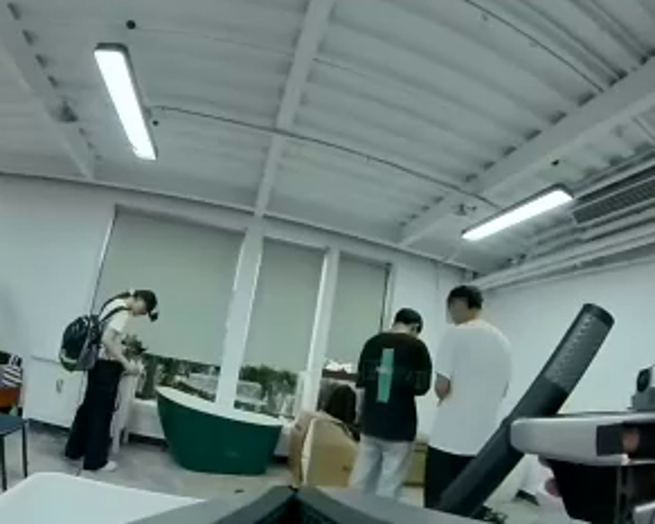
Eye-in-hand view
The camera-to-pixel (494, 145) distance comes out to 2.4 m.
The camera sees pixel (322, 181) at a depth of 3.2 m.
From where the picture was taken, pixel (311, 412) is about 2.9 m away.
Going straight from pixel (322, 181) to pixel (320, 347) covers 1.7 m.
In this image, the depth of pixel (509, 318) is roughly 3.9 m.
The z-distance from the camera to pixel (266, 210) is 3.6 m.
